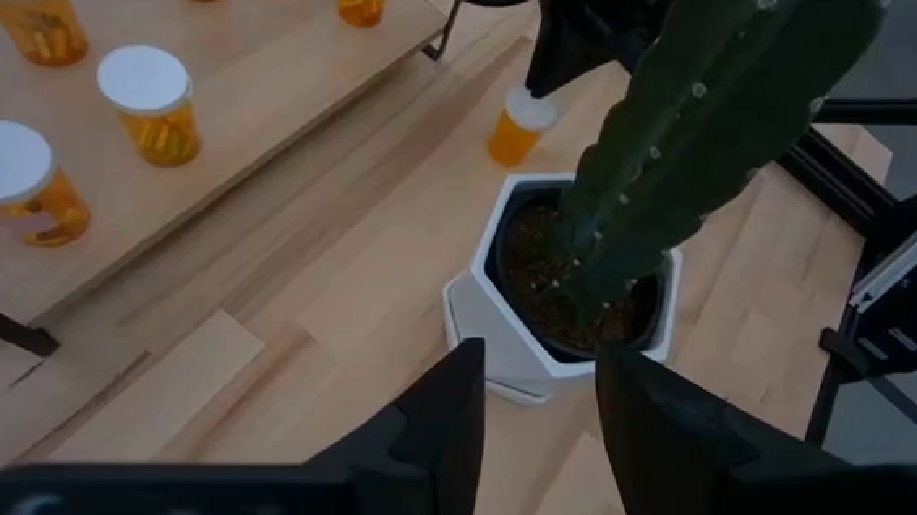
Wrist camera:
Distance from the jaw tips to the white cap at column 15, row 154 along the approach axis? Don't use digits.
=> one hundred sixty-eight millimetres
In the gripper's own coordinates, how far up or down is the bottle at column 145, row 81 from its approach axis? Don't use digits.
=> up fifty-seven millimetres
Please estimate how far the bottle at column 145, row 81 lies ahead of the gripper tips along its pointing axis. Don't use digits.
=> two hundred twenty millimetres
